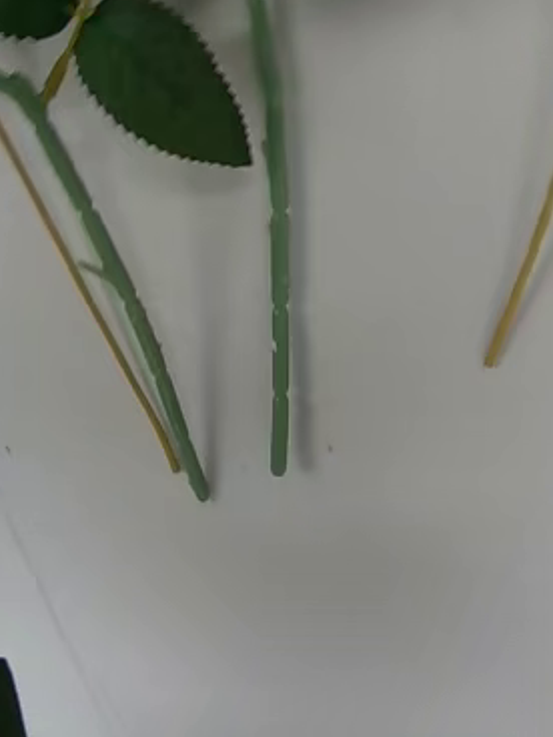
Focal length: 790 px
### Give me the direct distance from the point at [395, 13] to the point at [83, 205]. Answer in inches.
Somewhere around 5.3 inches.

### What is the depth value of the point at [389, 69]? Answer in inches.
Its depth is about 8.3 inches.

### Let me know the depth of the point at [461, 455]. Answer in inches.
The point at [461, 455] sits about 10.1 inches away.

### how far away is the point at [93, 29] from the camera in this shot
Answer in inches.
7.9 inches from the camera.

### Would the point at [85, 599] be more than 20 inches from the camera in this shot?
nope

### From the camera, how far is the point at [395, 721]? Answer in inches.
The camera is 12.9 inches from the point at [395, 721].

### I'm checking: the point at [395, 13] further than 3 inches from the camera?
yep

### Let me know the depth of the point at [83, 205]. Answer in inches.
The camera is 11.1 inches from the point at [83, 205].

